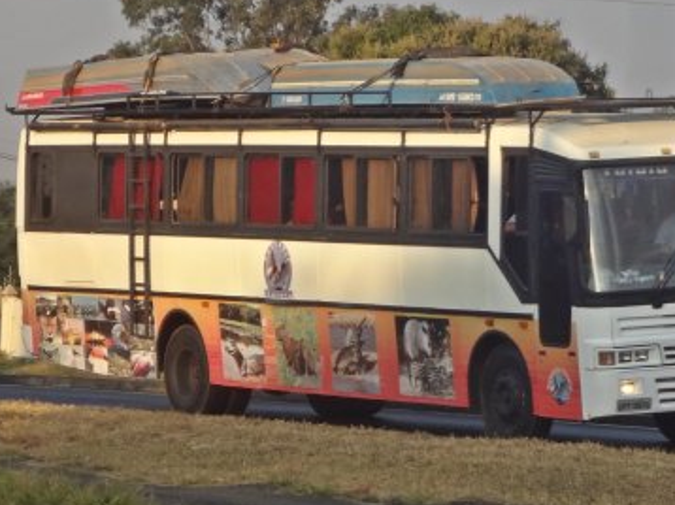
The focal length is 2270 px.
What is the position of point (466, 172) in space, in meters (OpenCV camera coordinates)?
(1.29, -0.80, 22.63)

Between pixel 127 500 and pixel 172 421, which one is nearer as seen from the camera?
pixel 127 500

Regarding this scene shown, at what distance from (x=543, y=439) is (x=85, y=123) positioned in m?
9.09

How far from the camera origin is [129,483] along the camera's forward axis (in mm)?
16909

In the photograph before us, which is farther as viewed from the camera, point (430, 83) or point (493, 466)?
point (430, 83)

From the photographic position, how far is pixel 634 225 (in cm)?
2119

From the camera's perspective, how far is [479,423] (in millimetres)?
27694

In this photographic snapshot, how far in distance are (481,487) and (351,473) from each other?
4.64ft

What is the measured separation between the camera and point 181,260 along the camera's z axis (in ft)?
86.1

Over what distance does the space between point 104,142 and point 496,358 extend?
7.21 m

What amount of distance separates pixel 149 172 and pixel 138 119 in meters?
0.77

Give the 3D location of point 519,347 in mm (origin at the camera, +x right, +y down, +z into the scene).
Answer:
(1740, 911, 21718)

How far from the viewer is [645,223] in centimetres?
2123

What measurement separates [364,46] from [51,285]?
153 ft

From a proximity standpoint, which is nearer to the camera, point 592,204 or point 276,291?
point 592,204

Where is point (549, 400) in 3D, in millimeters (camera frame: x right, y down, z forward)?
(1986, 1386, 21261)

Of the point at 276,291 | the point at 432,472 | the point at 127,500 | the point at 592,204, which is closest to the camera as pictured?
the point at 127,500

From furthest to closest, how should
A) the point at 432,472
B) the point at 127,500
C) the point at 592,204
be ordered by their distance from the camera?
the point at 592,204 > the point at 432,472 > the point at 127,500

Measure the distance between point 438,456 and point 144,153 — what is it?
9.65 m

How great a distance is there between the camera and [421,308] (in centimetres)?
2302

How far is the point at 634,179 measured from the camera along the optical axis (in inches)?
837

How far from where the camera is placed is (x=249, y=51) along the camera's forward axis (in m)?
27.1

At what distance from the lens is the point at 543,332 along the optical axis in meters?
21.3
